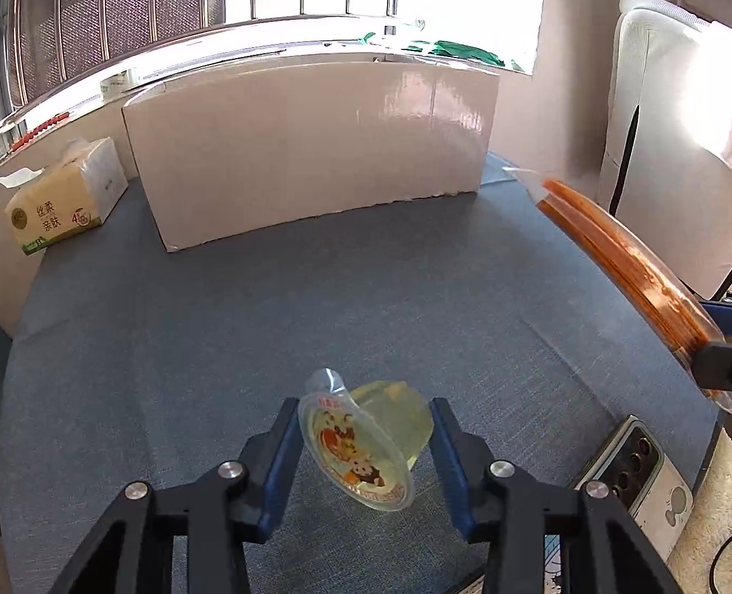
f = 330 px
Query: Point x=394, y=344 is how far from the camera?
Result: Around 16.9 centimeters.
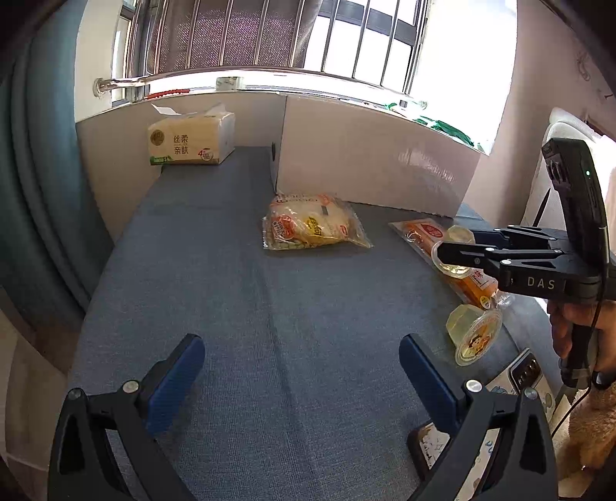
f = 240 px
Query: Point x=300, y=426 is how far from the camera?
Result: Around 10.1 centimeters.
